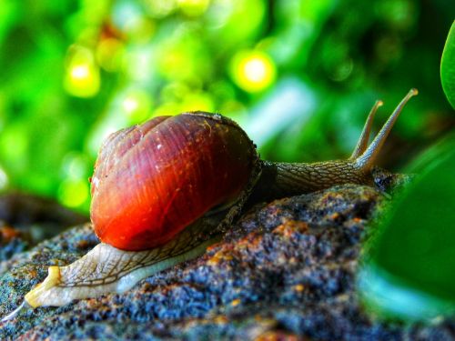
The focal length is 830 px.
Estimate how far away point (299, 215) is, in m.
0.143
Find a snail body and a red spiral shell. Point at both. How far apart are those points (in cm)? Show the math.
Snail body: at (182, 198), depth ≈ 15.0 cm
Red spiral shell: at (166, 177), depth ≈ 14.9 cm
Gap in the image plane ≈ 0.5 cm
Depth gap = 15.0 - 14.9 = 0.1 cm
Distance = sqrt(gap in the image plane^2 + depth gap^2) = sqrt(0.5^2 + 0.1^2) = 0.5 cm
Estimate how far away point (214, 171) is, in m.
0.152
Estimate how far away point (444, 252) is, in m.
0.106
